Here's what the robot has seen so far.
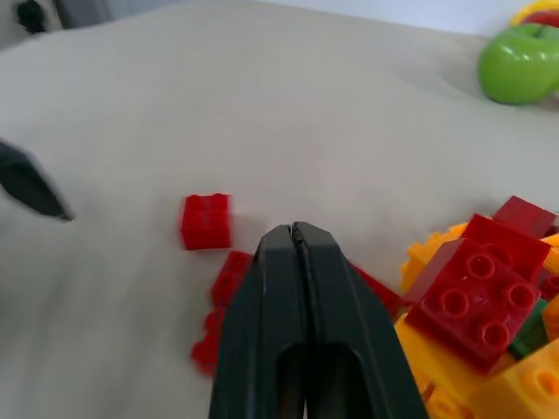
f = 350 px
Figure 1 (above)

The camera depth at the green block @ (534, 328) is 12.1 cm.
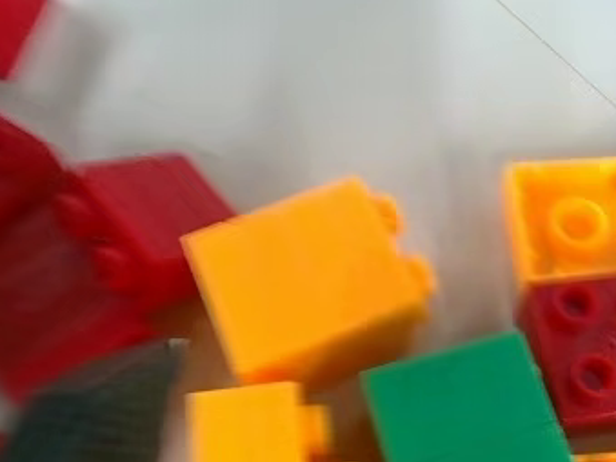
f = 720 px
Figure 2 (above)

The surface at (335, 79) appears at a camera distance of 19.5 cm.
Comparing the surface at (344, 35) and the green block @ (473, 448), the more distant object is the surface at (344, 35).
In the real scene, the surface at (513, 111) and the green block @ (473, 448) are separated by 10.2 cm, point to point.
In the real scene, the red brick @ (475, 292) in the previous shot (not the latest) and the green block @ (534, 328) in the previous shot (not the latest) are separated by 3.6 cm, point to point.
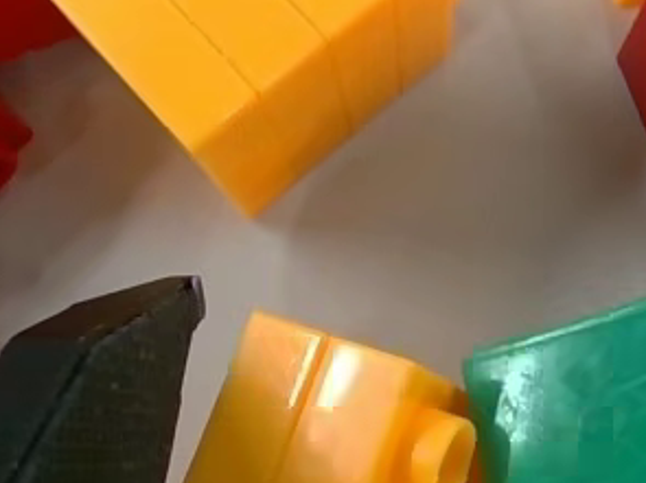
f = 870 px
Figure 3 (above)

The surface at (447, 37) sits 11.5 cm from the camera.
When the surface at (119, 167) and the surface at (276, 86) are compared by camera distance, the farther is the surface at (119, 167).
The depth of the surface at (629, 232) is 11.3 cm.
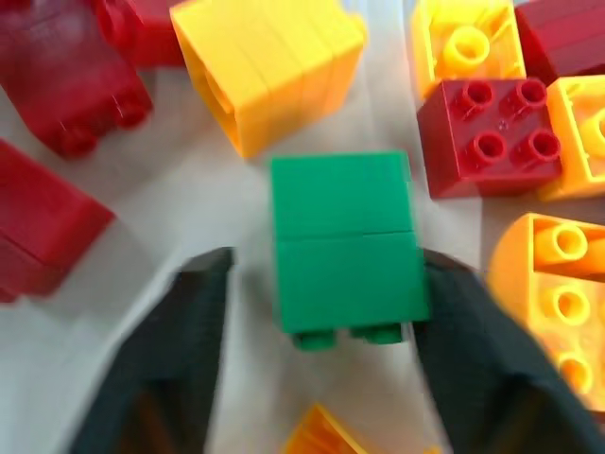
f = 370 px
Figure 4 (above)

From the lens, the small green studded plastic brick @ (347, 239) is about 8.4 cm away.
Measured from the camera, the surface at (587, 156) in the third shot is 11.6 cm away.
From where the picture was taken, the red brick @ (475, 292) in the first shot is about 10.7 cm away.
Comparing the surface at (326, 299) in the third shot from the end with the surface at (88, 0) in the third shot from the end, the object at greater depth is the surface at (88, 0) in the third shot from the end.
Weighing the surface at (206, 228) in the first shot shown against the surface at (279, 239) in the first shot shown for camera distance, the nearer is the surface at (279, 239) in the first shot shown.
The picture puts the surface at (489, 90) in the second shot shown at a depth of 19.3 cm.
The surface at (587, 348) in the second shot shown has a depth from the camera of 13.6 cm.
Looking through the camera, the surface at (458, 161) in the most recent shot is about 9.8 cm away.
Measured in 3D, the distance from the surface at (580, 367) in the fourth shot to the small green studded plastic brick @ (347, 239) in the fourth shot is 6.1 cm.
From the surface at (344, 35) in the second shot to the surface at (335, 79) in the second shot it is 1.5 cm.
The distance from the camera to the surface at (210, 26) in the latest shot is 8.9 cm.
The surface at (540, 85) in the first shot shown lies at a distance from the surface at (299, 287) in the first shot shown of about 37.0 cm.
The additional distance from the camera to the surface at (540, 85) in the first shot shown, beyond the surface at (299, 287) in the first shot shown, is 24.9 cm.
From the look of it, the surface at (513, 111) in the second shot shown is 18.8 cm from the camera.
